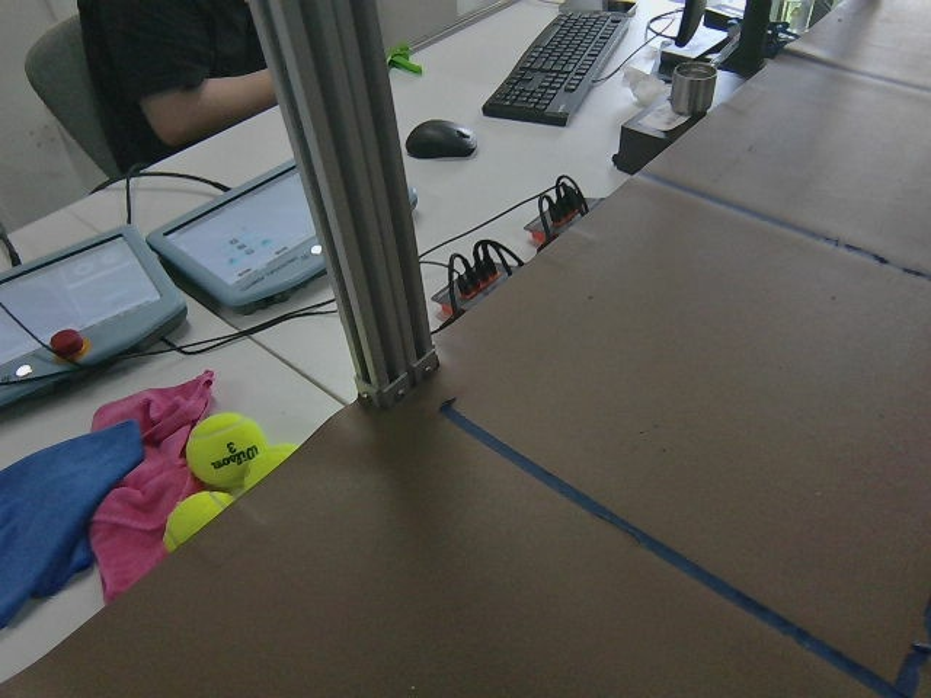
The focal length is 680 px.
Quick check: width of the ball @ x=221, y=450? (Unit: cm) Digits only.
6.1
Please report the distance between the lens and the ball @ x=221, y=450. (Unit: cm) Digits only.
60.4
